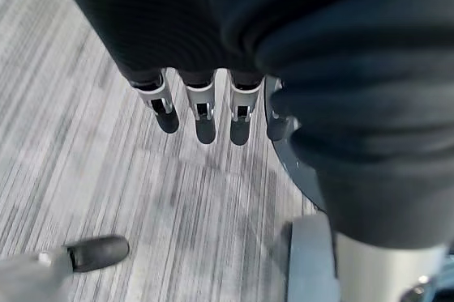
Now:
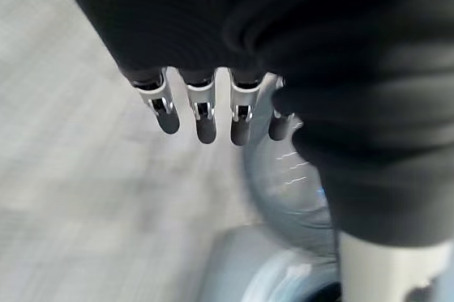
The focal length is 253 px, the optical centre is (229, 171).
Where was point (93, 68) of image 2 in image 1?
[60, 67]
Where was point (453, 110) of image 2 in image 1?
on the gripper
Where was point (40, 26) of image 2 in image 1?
out of view
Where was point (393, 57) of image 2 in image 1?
on the gripper
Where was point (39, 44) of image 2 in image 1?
out of view
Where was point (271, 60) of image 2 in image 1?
on the gripper
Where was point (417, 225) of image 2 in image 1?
on the gripper
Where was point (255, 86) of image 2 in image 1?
on the gripper
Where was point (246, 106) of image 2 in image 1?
on the gripper
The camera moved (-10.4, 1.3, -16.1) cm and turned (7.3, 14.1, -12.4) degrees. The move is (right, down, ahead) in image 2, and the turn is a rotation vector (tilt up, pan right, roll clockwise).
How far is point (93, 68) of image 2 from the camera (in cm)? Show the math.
In image 1: (60, 67)
Lens distortion: small
With the camera's turn undone = (60, 67) rotated by (-7.3, -14.1, 12.4) degrees = (-5, 40)
Parallax in x = -5 - 93 = -98 px
Pixels from centre = -5 - 229 = -234 px
Depth = (focal length * move right - pixels from centre * move ahead) / parallax = (253 * (-10.4) - (-234) * (-16.1)) / (-98) = (-2631.2 - 3767.4) / (-98) = -6398.6 / (-98) = 65.3 cm
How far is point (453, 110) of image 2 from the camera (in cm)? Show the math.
In image 1: it moves with the camera, so can't triangulate
Estimated depth: about 4.9 cm
